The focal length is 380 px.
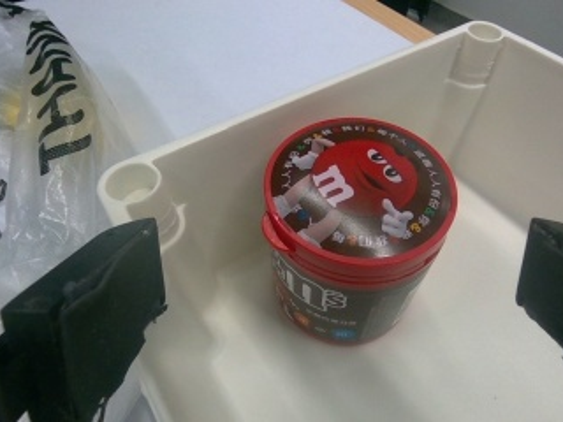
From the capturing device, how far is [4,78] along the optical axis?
0.249m

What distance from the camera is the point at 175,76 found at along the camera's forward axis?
0.295 meters

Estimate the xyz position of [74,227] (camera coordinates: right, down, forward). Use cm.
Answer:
(-8.6, 0.7, 16.5)

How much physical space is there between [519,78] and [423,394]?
15.2 centimetres

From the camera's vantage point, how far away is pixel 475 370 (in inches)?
6.22

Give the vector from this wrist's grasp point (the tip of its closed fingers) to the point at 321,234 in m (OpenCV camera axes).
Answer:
(-0.005, 0.001, 0.002)

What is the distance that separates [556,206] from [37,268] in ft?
0.779

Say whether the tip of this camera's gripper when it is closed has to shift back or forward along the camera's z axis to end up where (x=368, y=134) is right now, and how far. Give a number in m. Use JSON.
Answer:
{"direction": "forward", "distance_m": 0.026}

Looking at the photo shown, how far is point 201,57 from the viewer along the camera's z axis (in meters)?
0.312

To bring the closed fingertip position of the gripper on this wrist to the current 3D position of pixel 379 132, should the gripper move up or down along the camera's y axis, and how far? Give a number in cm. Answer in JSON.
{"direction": "up", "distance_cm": 3.5}

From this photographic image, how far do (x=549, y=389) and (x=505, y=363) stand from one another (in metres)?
0.019

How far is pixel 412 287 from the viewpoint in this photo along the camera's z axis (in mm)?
130

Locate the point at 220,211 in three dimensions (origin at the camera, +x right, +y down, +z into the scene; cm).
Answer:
(-2.5, 0.0, 16.0)

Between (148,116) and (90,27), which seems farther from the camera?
(90,27)

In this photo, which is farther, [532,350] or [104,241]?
[532,350]

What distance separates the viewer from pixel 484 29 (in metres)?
0.178

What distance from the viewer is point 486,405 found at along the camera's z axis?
150mm

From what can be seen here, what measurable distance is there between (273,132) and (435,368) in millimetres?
120

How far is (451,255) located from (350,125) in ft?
0.318

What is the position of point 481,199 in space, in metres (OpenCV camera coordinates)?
(0.116, -0.007, 0.214)

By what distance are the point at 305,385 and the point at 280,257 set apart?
0.063 m

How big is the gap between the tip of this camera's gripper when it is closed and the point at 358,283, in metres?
0.018

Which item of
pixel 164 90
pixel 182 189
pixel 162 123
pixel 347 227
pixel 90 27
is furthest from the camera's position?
pixel 90 27

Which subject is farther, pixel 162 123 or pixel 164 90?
pixel 164 90

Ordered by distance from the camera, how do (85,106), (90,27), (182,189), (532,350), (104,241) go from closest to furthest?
1. (104,241)
2. (182,189)
3. (532,350)
4. (85,106)
5. (90,27)

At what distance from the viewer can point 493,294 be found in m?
0.178

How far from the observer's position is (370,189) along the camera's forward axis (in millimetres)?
120
